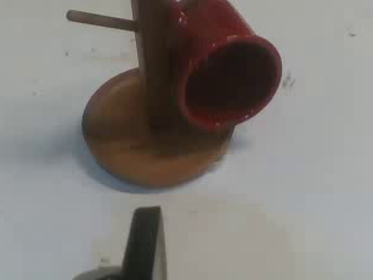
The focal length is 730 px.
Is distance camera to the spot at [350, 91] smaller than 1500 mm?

Yes

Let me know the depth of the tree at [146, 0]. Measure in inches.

23.1 in

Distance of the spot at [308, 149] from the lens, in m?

0.706 m

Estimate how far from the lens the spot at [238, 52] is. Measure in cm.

67.5 cm

